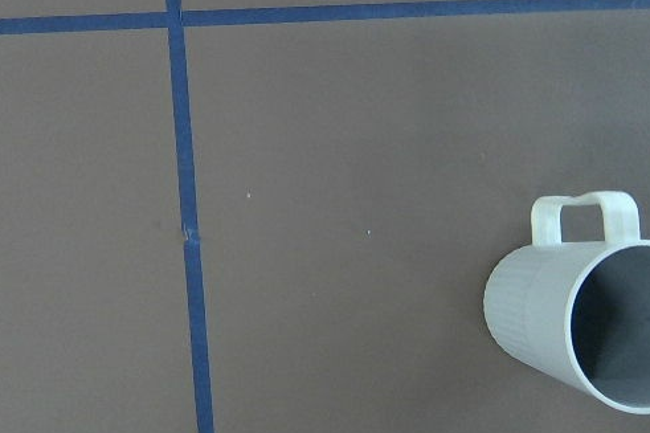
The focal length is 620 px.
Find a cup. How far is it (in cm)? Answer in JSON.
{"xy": [561, 323], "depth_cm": 29.9}
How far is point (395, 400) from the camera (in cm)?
38.1
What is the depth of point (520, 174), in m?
0.40
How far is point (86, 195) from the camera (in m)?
0.37
